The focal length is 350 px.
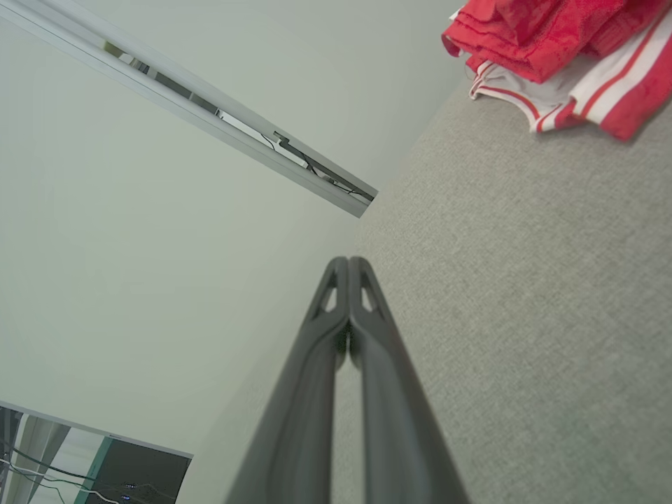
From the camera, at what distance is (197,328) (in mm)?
909

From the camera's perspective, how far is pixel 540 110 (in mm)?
223

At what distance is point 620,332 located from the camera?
0.433 ft

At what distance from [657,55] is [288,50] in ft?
2.021

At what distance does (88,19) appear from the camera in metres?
0.607

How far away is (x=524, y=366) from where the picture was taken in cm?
15.9

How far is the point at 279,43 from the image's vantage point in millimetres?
654

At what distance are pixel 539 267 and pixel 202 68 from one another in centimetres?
68.8

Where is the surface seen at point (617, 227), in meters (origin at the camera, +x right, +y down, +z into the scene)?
(0.133, -0.012, 0.153)

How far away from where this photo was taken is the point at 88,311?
2.787ft

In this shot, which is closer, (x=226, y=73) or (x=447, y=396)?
(x=447, y=396)

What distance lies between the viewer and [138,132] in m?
0.693

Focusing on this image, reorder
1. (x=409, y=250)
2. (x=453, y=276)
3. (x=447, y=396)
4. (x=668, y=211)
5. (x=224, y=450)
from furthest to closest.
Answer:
(x=224, y=450) > (x=409, y=250) > (x=453, y=276) > (x=447, y=396) > (x=668, y=211)

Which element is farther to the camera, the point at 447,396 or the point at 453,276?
the point at 453,276

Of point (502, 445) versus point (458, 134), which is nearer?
point (502, 445)

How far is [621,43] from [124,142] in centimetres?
77.5

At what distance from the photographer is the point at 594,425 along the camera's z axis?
124 mm

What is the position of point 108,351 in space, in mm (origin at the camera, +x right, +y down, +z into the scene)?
(-606, 265, 910)

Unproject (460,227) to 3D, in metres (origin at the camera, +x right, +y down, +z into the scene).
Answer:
(0.093, -0.018, 0.254)

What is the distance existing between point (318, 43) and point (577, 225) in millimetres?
634

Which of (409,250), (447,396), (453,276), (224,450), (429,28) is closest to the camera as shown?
(447,396)

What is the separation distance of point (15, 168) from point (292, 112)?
556 millimetres

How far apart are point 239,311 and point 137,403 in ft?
1.496
